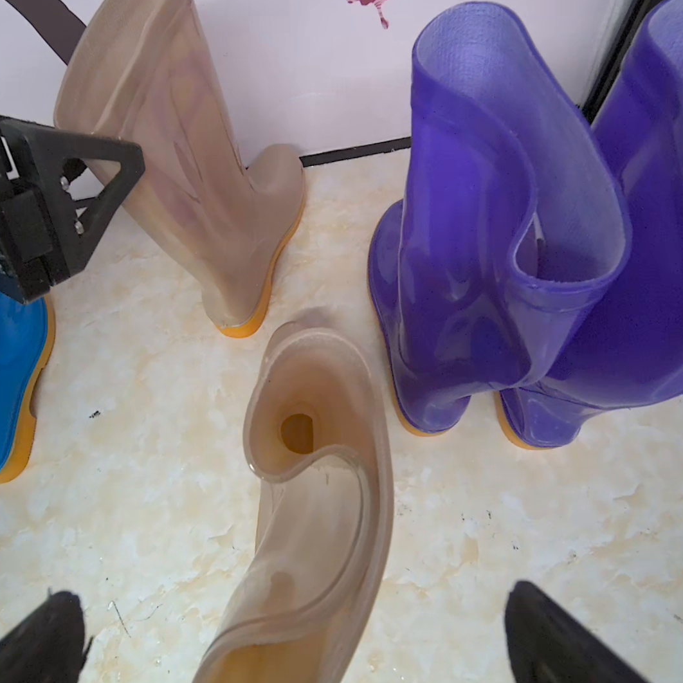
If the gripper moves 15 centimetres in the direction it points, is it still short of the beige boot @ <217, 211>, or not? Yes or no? Yes.
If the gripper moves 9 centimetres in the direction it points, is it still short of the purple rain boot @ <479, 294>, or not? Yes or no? Yes.
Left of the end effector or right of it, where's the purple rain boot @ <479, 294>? My answer: right.
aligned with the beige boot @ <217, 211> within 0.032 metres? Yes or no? No.
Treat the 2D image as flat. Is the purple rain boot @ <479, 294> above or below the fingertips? In the 2D image, the purple rain boot @ <479, 294> is above the fingertips.
